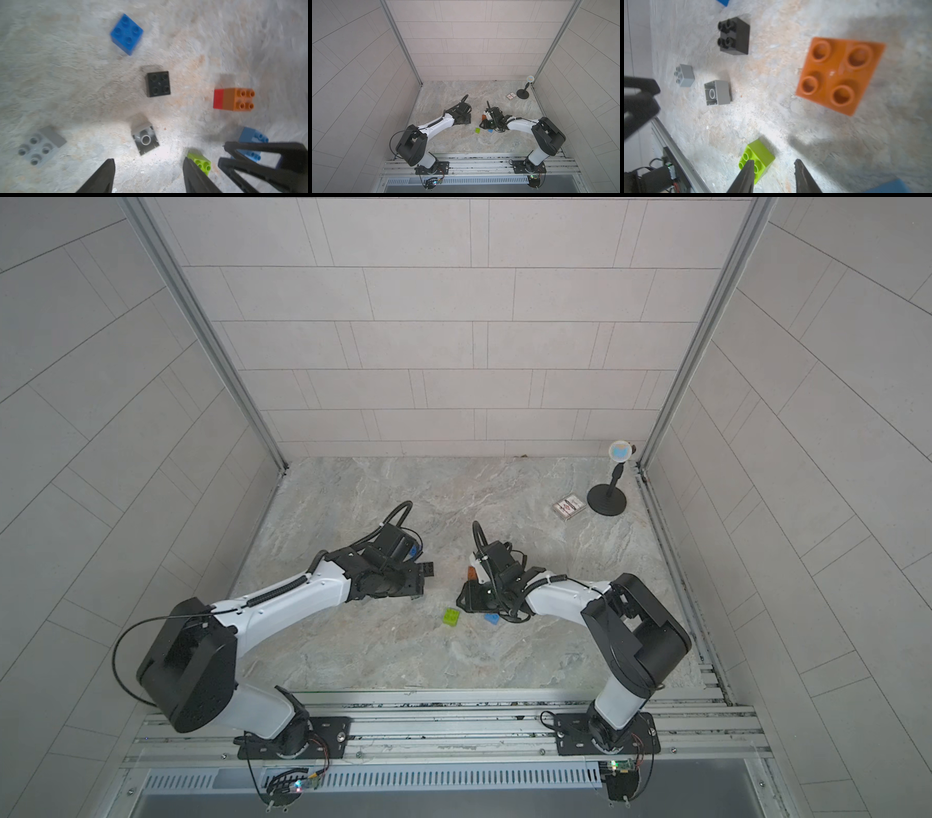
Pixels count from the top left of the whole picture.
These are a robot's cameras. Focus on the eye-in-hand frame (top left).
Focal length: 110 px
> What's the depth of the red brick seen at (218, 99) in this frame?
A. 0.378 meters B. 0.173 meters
B
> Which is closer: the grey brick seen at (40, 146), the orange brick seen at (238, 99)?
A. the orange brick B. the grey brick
B
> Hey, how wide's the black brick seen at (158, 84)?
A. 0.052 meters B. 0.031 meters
B
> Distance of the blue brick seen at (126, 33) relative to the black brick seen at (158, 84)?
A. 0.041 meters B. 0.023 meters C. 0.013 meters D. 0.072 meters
D
